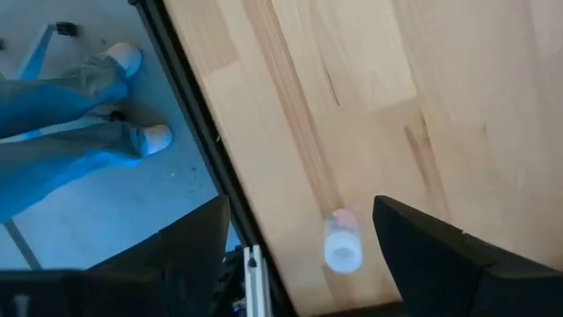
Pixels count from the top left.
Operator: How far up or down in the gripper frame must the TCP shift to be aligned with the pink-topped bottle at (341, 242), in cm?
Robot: Down by 9.8 cm.
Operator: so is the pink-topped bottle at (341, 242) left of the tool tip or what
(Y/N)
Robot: N
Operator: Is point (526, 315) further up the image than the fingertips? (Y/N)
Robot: N.
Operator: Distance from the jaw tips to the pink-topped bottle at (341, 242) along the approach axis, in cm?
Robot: About 10.6 cm.
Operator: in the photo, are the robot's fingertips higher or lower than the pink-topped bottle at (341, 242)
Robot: Higher.
